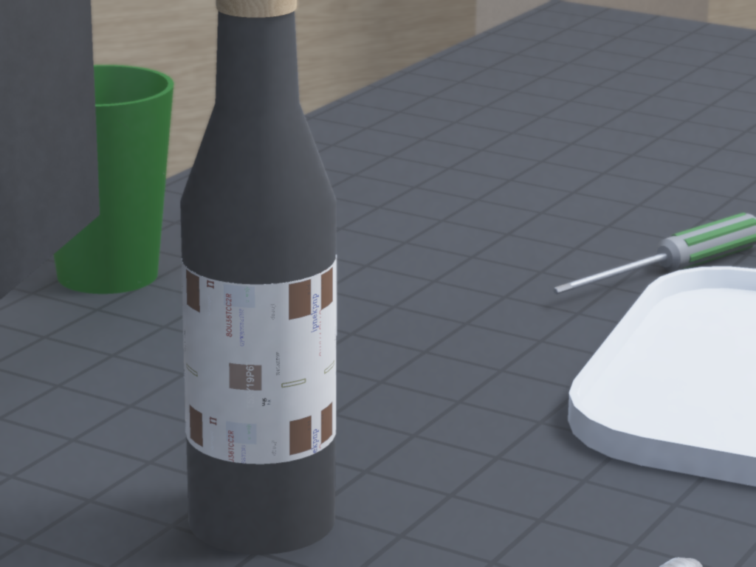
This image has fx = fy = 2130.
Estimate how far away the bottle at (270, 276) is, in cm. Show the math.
Physical span ≈ 5.9 cm
Opposite edges: (182, 278), (336, 276)
Span in the image = sqrt((336 - 182)^2 + (278 - 276)^2) = 154 px
Distance = focal length * physical span / span in the image = 2130 * 5.9 / 154 = 81.6 cm
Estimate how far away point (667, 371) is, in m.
1.005
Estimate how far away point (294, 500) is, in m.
0.839
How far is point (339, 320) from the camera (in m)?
1.068
